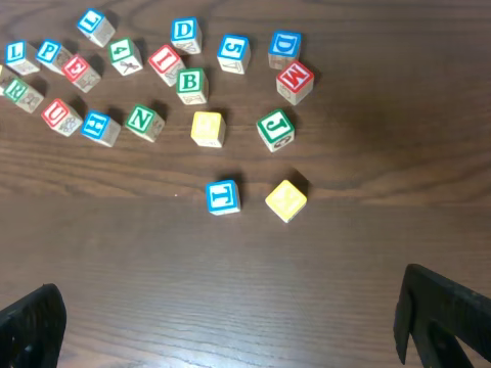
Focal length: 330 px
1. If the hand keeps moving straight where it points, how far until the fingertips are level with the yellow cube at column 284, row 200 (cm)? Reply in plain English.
For the fingertips to be even with the yellow cube at column 284, row 200, the arm must advance 22.0 cm.
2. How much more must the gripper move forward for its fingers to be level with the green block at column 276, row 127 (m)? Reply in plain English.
The axial distance from the jaws to the green block at column 276, row 127 is 0.267 m.
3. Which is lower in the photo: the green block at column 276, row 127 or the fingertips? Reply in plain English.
The fingertips are lower in the photo.
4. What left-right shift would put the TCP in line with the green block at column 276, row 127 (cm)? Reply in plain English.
To line the gripper up with the green block at column 276, row 127, it needs to move 5.5 cm to the right.
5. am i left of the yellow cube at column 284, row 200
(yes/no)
Yes.
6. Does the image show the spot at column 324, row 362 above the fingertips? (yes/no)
No.
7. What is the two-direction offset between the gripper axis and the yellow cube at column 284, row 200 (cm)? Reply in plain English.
Aligning the claw with the yellow cube at column 284, row 200 in the end effector's frame takes 6.1 cm to the right and 8.2 cm down.
